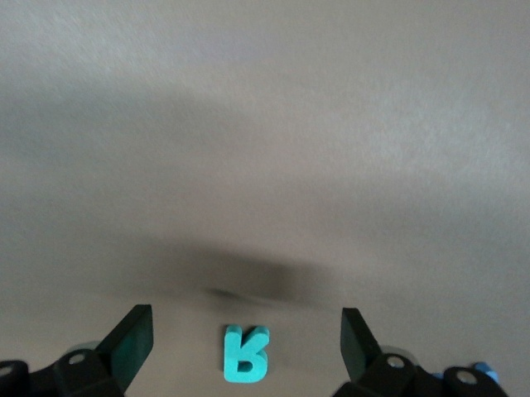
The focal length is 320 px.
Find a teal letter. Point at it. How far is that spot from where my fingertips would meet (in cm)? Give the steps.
Where the fingertips would meet: pixel (247, 323), depth ≈ 16.4 cm
Teal letter: pixel (245, 353), depth ≈ 18.3 cm
Ahead = object depth - fingertip depth = 18.3 - 16.4 = 1.9 cm
Right of the fingertips ≈ -0.2 cm
Down from the fingertips ≈ 2.5 cm
Total distance = √(ahead² + right² + down²) = √(1.9² + (-0.2)² + 2.5²) = 3.1 cm
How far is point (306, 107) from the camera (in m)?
0.161
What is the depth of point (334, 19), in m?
0.152
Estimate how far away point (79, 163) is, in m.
0.168
